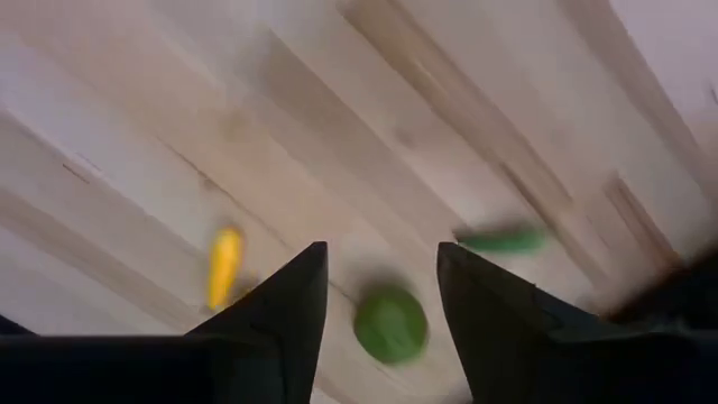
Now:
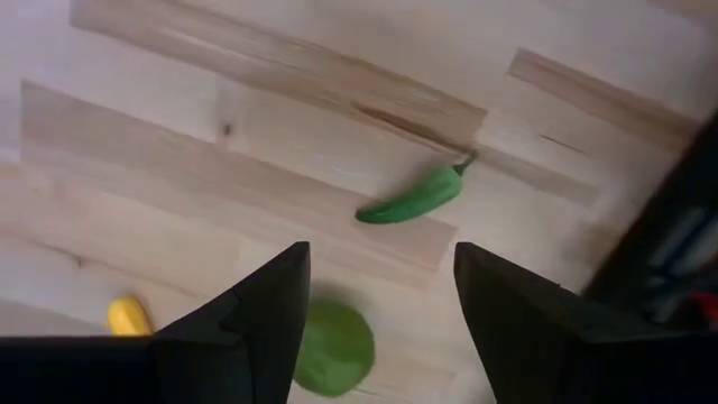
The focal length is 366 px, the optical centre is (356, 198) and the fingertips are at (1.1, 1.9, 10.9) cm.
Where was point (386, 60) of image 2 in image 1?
[540, 145]
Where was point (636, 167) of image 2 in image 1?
[633, 271]
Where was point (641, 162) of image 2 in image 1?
[637, 269]
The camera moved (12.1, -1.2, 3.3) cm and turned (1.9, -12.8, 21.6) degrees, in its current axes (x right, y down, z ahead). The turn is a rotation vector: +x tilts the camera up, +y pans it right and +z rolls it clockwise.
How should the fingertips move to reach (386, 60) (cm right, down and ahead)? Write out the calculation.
Same point in image 1: (540, 145)
Lens distortion: small
With the camera's turn undone = (540, 145) rotated by (-1.9, 12.8, -21.6) degrees = (616, 61)
Shift in x = 616 - 386 = 230 px
Pixels from centre = 616 - 356 = 260 px
Depth = (focal length * move right - pixels from centre * move ahead) / shift = (366 * 12.1 - 260 * 3.3) / 230 = (4428.6 - 858) / 230 = 3570.6 / 230 = 15.5 cm
Right of the camera = (x - centre x) * depth / focal length = (386 - 356) * 15.5 / 366 = 1.3 cm
Down from the camera = (y - centre y) * depth / focal length = (60 - 198) * 15.5 / 366 = -5.8 cm
From the fingertips = (right, down, depth) - fingertips = (1.3, -5.8, 15.5) - (1.1, 1.9, 10.9) = (0.2, -7.7, 4.6) cm
Would the fingertips close on that exact spot? no
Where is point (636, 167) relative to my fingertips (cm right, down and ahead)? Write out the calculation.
Same point in image 1: (633, 271)
Lens distortion: small
With the camera's turn undone = (633, 271) rotated by (-1.9, 12.8, -21.6) degrees = (804, 151)
Shift in x = 804 - 636 = 168 px
Pixels from centre = 804 - 356 = 448 px
Depth = (focal length * move right - pixels from centre * move ahead) / shift = (366 * 12.1 - 448 * 3.3) / 168 = (4428.6 - 1478.4) / 168 = 2950.2 / 168 = 17.6 cm
Right of the camera: about 13.7 cm
Down from the camera: about -1.5 cm
From the fingertips = (right, down, depth) - fingertips = (13.7, -1.5, 17.6) - (1.1, 1.9, 10.9) = (12.6, -3.4, 6.7) cm
Would the fingertips close on that exact spot? no
